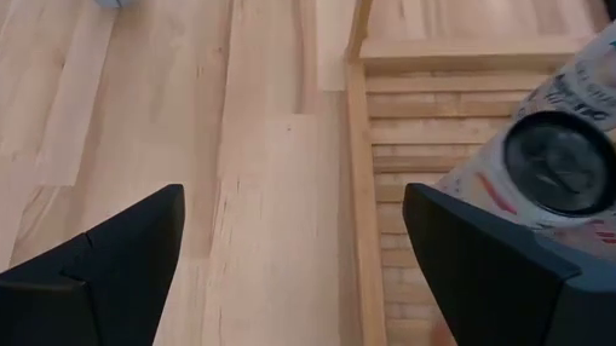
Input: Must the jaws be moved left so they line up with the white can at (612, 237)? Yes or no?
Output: no
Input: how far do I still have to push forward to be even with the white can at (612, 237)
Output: Around 0.108 metres forward.
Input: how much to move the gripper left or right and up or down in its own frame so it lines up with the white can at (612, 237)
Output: Move the gripper 0.207 metres right and 0.091 metres down.
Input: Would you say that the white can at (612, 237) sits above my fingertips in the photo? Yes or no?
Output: No.
